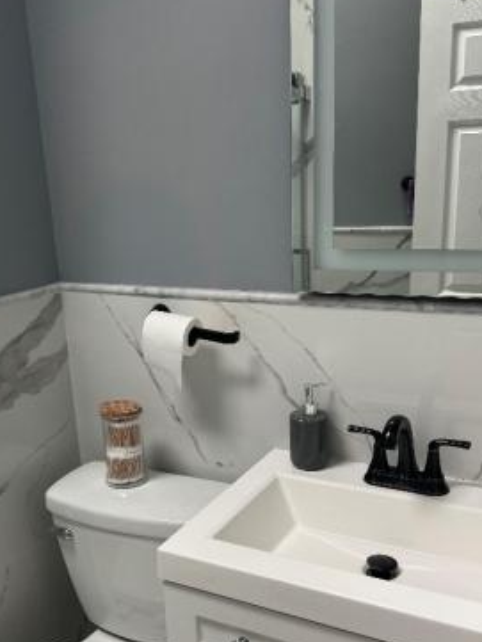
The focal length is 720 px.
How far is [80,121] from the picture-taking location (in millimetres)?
1707

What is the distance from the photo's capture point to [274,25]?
4.76ft

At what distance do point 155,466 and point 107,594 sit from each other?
0.33m

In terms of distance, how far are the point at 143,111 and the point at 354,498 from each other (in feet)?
3.07

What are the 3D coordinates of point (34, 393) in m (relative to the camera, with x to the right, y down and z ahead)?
(-0.51, 0.18, 1.76)

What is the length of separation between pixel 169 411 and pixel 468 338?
28.3 inches

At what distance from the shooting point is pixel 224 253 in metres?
1.59

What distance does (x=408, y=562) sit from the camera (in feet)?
4.28

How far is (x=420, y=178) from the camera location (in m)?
1.36

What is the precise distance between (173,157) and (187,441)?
25.6 inches

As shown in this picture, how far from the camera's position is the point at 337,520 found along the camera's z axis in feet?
4.62

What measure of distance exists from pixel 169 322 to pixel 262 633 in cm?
69

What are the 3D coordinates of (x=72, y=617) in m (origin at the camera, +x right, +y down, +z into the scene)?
(-0.46, 0.81, 1.89)

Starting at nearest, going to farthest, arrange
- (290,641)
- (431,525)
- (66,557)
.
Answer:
1. (290,641)
2. (431,525)
3. (66,557)

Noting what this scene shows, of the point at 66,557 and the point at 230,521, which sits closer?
the point at 230,521

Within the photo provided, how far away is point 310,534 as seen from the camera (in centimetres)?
142

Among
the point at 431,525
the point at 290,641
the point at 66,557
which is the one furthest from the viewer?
the point at 66,557

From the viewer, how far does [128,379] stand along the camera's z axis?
177cm

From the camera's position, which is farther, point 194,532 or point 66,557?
point 66,557

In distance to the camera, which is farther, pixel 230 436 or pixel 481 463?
pixel 230 436

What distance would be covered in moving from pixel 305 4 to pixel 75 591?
1416 millimetres

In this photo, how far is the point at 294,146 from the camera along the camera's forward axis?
1.46 metres

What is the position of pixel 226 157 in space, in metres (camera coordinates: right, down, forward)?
(-0.03, -0.34, 1.55)
